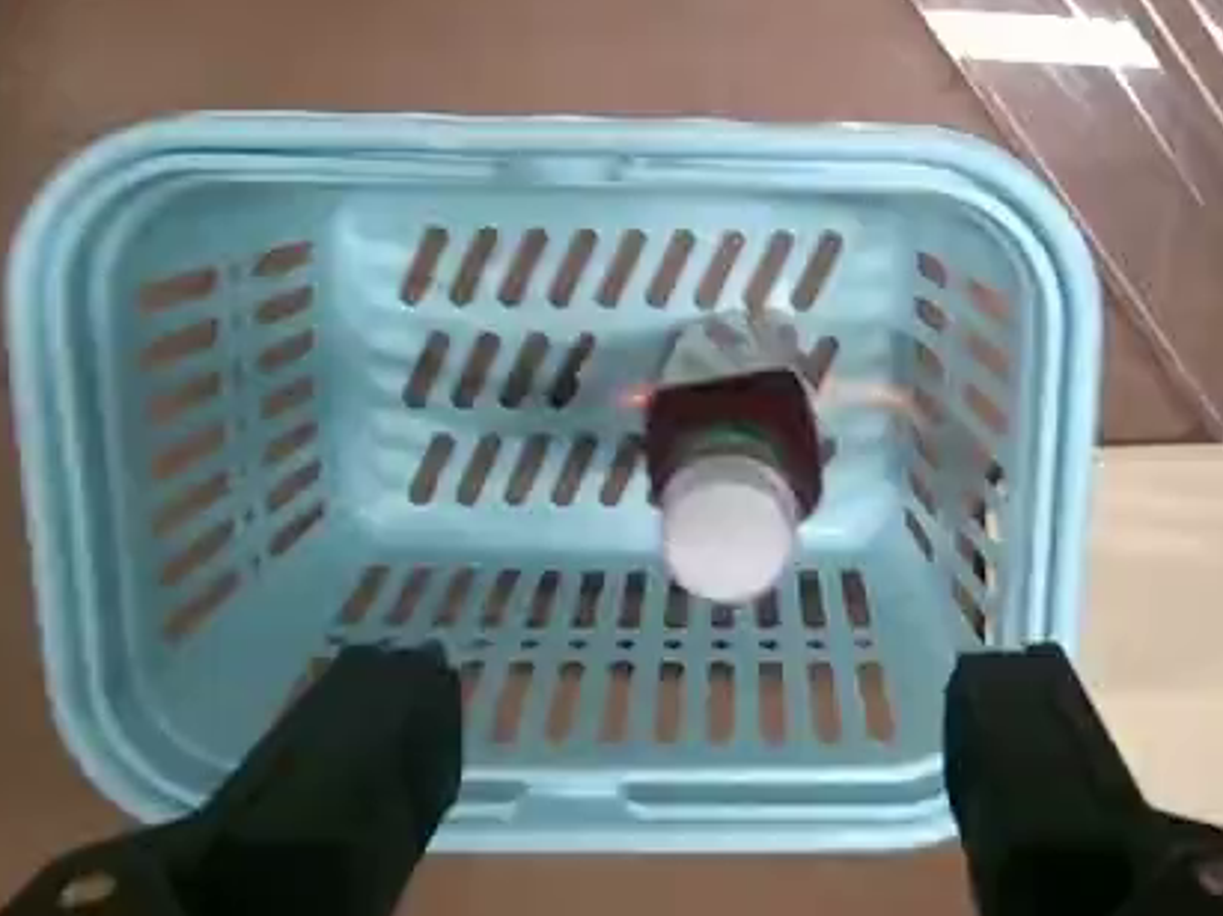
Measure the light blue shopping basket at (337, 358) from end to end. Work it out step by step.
True size ≈ 31.9 cm
Edges: (24, 474), (1086, 495)
Apparent size = sqrt((1086 - 24)^2 + (495 - 474)^2) = 1062 px
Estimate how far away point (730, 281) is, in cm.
51.7
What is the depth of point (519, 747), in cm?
39.3
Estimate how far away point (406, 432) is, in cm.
52.3
